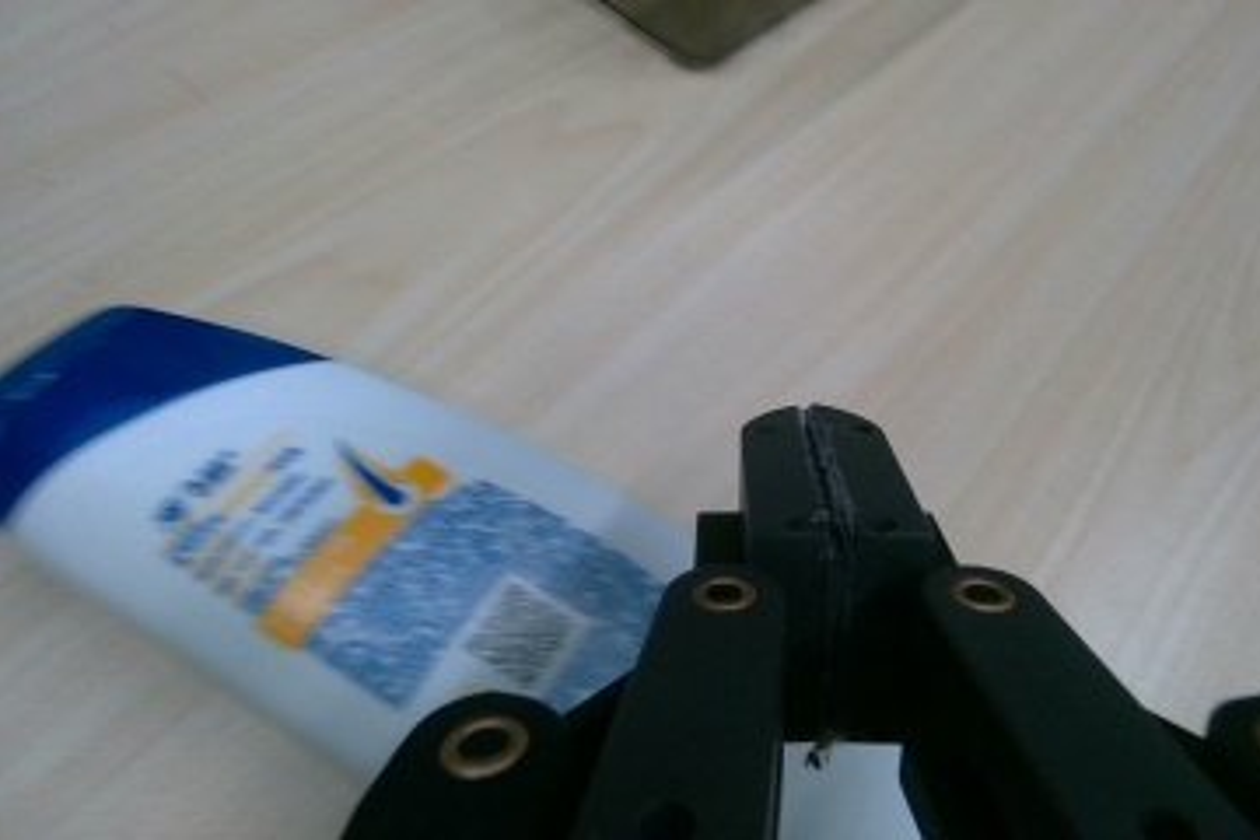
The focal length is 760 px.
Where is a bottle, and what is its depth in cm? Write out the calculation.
Position in the image: (379, 565)
Edge pixels: (223, 681), (391, 387)
Size in pixels = √((391 − 223)² + (681 − 387)²) = 339 px
Physical size ≈ 5.5 cm
Distance from the camera = focal length × physical size / size in pixels = 760 × 5.5 / 339 = 12.3 cm
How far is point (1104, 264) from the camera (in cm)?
21.3
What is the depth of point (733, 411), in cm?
17.7
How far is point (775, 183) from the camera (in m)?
0.21
